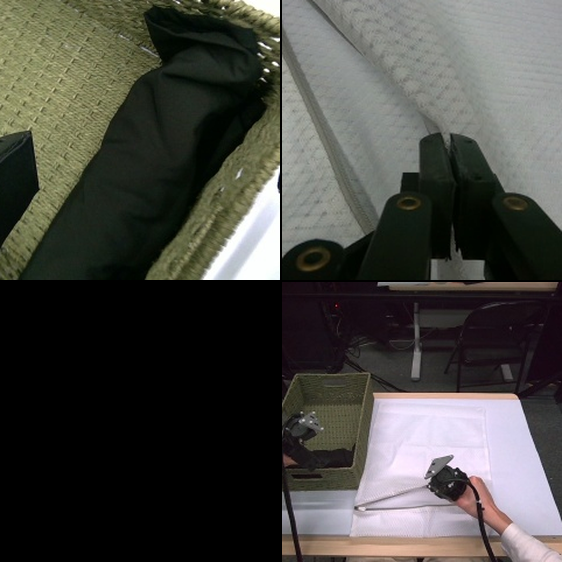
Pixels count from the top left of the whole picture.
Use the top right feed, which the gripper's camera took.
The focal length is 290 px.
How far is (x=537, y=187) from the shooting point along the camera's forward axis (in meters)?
0.165

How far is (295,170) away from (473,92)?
109mm

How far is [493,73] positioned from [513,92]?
0.017m

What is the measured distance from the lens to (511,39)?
0.194 metres

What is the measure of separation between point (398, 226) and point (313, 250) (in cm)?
1.8

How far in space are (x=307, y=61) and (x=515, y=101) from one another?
0.416 feet

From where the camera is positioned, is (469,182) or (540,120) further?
(540,120)

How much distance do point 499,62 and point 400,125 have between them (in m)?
0.079

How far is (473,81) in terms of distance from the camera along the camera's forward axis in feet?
0.587

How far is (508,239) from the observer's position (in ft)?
0.205

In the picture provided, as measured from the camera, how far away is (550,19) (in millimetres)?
203

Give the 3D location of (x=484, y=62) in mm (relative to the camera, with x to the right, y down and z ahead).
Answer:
(40, -49, 185)

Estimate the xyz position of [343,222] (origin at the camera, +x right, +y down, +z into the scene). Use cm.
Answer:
(-3.7, 3.9, 13.6)

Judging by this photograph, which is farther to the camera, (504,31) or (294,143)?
(504,31)

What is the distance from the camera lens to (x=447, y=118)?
0.152m

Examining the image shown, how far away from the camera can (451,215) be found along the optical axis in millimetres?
80

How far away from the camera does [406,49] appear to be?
0.541 feet

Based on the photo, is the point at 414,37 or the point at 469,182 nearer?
the point at 469,182

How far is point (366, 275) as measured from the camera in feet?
0.167

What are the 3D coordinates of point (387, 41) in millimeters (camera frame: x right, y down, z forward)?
(-19, -56, 163)

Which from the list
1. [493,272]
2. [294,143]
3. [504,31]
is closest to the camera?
[493,272]

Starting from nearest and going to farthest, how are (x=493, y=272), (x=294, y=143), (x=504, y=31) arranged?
(x=493, y=272) → (x=294, y=143) → (x=504, y=31)
